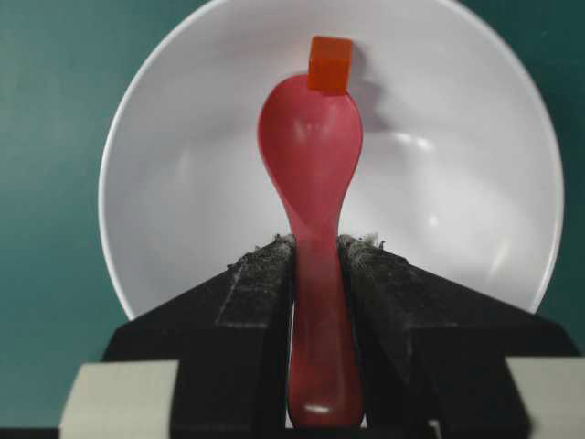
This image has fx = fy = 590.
the white bowl at pixel (x=184, y=183) camera distance = 9 inches
pixel (x=131, y=104) camera distance = 8 inches
pixel (x=49, y=101) camera distance = 11 inches
pixel (x=27, y=16) camera distance = 11 inches
pixel (x=97, y=141) camera distance = 11 inches
